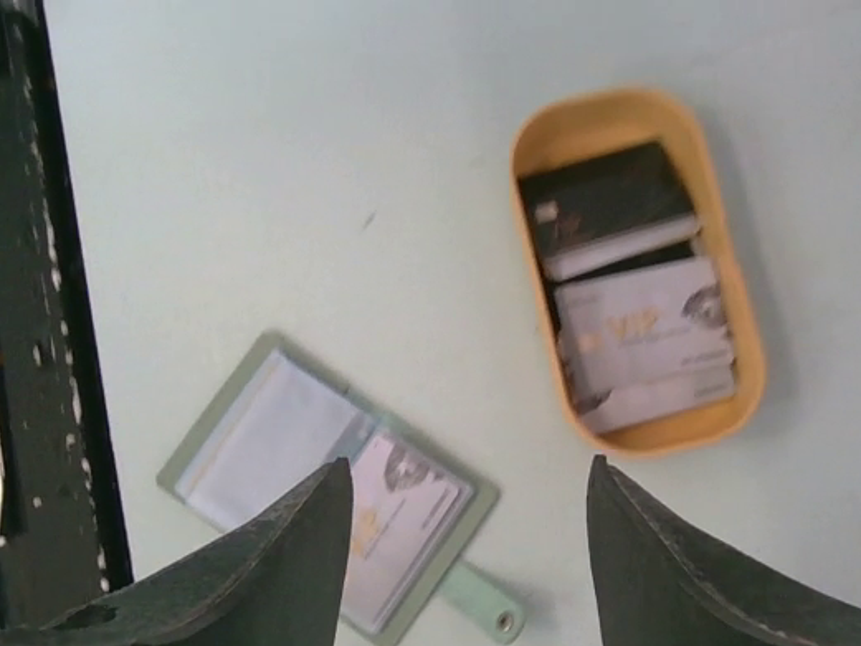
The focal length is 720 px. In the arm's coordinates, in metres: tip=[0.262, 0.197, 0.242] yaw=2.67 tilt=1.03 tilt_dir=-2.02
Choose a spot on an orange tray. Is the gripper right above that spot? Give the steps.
Orange tray: at (594, 124)
Spot straight below the gripper: (483, 487)
Gap right in the image ≈ 0.060 m
Gap up in the image ≈ 0.197 m
Image right, in the arm's axes = (cos(yaw), sin(yaw)) = (cos(2.67), sin(2.67)) = (-0.891, 0.454)
Image up, in the arm's axes = (-sin(yaw), cos(yaw)) = (-0.454, -0.891)
Move = gap right × image right + gap up × image up = 0.060 × (-0.891, 0.454) + 0.197 × (-0.454, -0.891) = (-0.143, -0.148) m
New position = tip + move = (0.262, 0.197) + (-0.143, -0.148) = (0.119, 0.049) m
Distance to move = √((-0.143)² + (-0.148)²) = 0.206 m
Lined up (within 0.02 m)? 0.206 ≥ 0.02, so no
